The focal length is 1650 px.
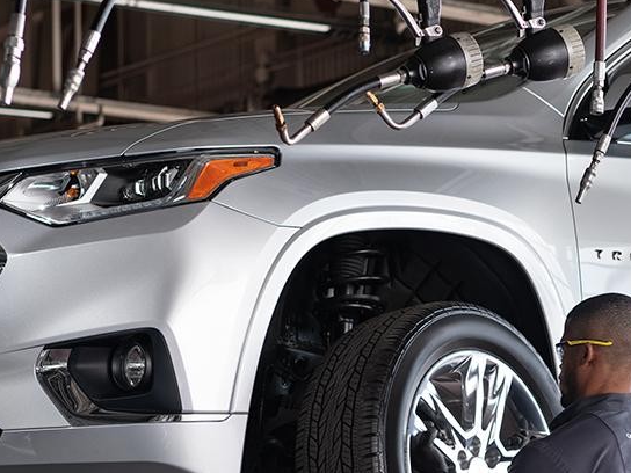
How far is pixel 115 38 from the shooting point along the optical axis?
19.8 m

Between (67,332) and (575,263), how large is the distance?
1.09 m

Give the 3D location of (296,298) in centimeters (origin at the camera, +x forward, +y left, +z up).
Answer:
(342, 4, -13)

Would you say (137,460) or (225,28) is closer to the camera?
(137,460)

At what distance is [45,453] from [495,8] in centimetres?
1086

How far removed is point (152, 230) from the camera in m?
3.02

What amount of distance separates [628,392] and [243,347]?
755mm

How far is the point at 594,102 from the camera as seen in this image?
9.87 ft

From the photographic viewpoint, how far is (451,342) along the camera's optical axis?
316cm

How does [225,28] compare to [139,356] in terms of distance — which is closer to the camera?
[139,356]

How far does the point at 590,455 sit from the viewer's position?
3064mm

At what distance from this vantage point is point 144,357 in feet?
9.95

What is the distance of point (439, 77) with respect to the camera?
113 inches

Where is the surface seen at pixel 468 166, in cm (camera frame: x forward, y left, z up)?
(335, -31, 14)

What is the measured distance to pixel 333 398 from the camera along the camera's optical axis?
120 inches

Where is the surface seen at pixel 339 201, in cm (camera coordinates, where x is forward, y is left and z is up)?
(316, -5, 7)

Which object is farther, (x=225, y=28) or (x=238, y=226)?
(x=225, y=28)

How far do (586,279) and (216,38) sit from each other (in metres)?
15.0

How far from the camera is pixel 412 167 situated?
3.28 metres

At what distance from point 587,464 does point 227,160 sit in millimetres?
884

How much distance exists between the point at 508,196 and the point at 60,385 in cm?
99
